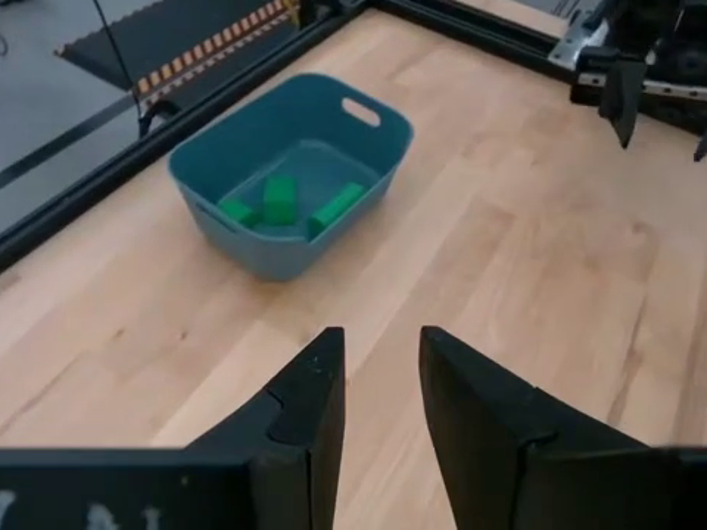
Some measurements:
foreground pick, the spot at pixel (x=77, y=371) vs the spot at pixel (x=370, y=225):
the spot at pixel (x=77, y=371)
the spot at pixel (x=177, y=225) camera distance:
450 millimeters
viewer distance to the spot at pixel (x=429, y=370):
102 millimeters
